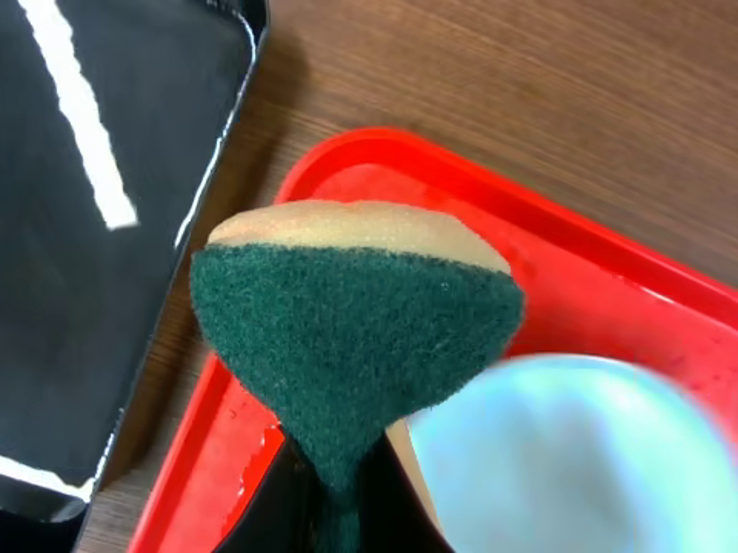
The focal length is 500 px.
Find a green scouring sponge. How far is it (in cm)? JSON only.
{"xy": [357, 298], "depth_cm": 7.1}
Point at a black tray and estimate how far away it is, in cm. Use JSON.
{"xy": [11, 268], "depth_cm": 22.6}
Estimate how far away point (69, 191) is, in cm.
22.6
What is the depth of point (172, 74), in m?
0.226
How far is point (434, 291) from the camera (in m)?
0.072
